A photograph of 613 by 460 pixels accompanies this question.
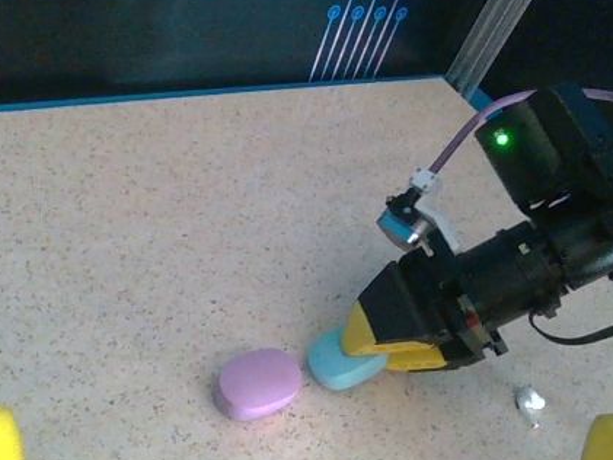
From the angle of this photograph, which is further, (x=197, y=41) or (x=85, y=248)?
(x=197, y=41)

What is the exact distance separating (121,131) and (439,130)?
15.71 inches

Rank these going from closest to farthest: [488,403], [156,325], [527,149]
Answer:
[527,149]
[156,325]
[488,403]

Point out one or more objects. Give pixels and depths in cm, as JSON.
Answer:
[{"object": "teal case", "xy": [329, 364], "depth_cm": 40.4}, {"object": "pink case", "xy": [258, 383], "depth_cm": 37.5}]

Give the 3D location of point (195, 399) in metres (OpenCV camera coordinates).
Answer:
(-0.075, 0.115, 0.381)

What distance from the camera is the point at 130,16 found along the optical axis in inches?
21.26

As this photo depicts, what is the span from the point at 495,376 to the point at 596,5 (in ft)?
1.674

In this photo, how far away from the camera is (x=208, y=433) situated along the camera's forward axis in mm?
367

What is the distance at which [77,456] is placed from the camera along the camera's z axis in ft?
1.089

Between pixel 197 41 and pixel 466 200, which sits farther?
pixel 466 200

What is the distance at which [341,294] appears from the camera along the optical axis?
1.596 feet

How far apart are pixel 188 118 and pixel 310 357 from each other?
0.301 metres

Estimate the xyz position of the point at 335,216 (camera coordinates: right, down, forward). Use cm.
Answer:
(2.8, -1.3, 55.4)

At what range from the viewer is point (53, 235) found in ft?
1.424

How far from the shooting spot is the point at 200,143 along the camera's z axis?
1.852 feet

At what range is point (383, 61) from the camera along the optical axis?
0.782m

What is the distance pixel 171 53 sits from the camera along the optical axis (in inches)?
23.41

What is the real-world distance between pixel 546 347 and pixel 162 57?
1.566 ft
